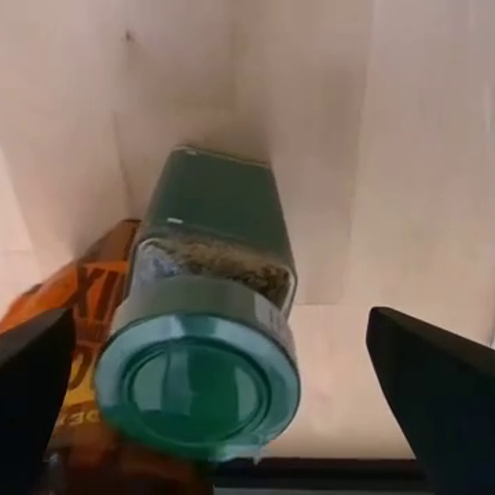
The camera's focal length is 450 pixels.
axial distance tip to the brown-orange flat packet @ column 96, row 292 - 4.6 cm
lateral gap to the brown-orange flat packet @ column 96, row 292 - left 4.1 cm
